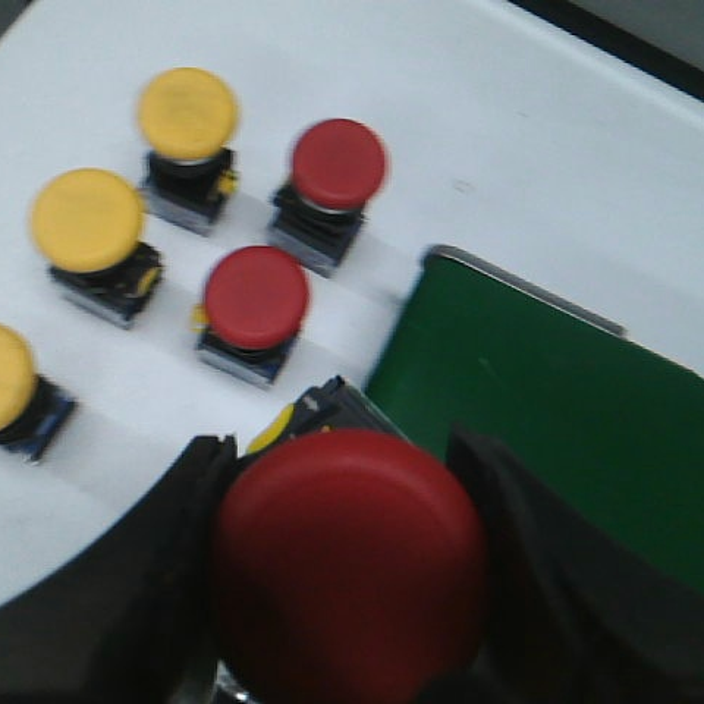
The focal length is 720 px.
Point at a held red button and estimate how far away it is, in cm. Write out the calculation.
Position in the image: (346, 565)
Edge pixels: (214, 566), (483, 566)
Size in the image = 483 - 214 = 269 px
Real size ≈ 3.6 cm
Distance from the camera = focal length * real size / size in the image = 720 * 3.6 / 269 = 9.6 cm
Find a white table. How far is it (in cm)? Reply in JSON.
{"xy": [559, 148], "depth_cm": 37.5}
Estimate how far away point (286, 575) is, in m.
0.095
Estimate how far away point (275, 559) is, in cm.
9.6
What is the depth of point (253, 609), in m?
0.096
